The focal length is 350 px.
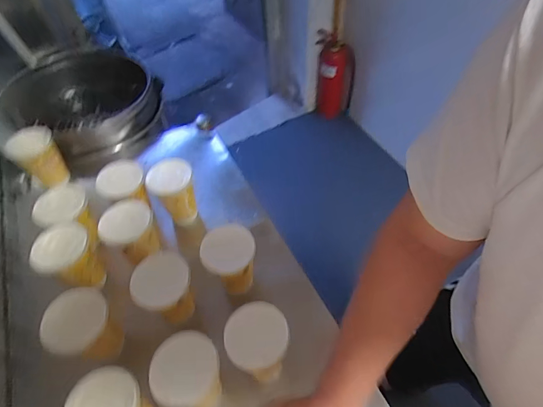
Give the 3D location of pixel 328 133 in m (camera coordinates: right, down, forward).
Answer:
(0.337, -0.414, 2.072)

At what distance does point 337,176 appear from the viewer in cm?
236.0

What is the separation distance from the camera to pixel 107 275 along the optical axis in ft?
2.04

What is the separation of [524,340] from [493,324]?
3.3 cm

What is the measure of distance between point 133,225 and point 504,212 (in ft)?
1.58

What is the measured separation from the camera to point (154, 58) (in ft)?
7.87

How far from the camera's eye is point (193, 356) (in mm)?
429

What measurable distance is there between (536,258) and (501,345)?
120 mm

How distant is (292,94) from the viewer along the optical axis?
198.8 centimetres

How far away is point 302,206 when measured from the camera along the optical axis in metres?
2.46

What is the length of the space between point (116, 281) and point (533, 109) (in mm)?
631

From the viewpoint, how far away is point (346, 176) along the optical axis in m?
2.38

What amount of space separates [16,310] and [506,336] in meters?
0.77

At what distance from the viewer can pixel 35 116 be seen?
3.137 ft

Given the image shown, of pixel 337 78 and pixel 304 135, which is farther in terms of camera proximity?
pixel 304 135

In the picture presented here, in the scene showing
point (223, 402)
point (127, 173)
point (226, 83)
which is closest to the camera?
point (223, 402)

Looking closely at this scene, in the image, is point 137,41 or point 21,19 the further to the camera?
point 137,41

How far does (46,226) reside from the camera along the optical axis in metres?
0.57

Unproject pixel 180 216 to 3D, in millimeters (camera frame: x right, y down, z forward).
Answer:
(-166, 24, 657)

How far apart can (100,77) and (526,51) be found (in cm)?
97.4

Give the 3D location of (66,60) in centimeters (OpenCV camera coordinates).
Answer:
(-49.4, -34.5, 87.8)

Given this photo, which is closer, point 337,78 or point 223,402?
point 223,402

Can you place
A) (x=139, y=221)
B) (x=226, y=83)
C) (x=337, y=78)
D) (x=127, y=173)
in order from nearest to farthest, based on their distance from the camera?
(x=139, y=221), (x=127, y=173), (x=337, y=78), (x=226, y=83)
